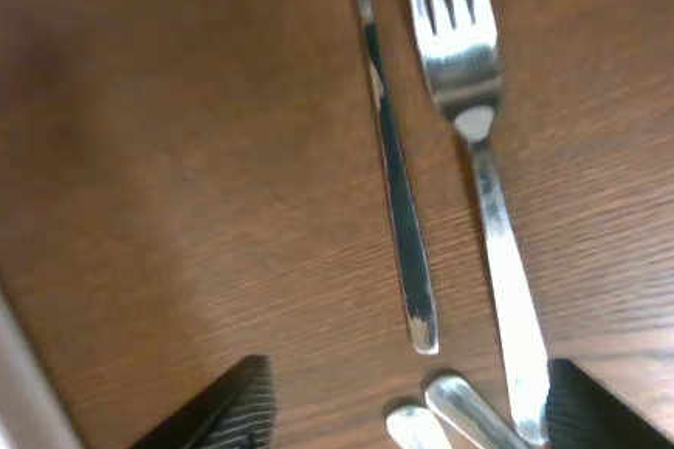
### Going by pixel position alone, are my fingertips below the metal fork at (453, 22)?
Yep

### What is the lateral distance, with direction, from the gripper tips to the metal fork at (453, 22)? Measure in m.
0.017 to the right

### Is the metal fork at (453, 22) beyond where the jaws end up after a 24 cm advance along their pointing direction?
Nope

